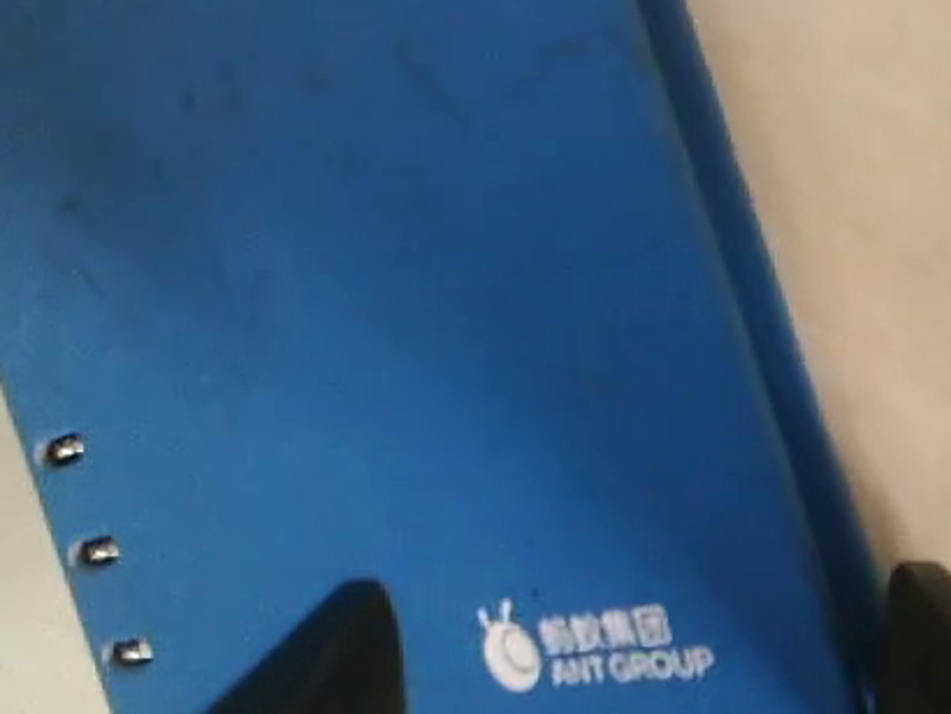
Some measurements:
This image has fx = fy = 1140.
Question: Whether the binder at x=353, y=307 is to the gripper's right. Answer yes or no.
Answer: No

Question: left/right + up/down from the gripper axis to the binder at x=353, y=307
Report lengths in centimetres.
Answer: 3.5 to the left, 2.5 up

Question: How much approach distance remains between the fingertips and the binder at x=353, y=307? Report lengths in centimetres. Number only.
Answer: 4.1

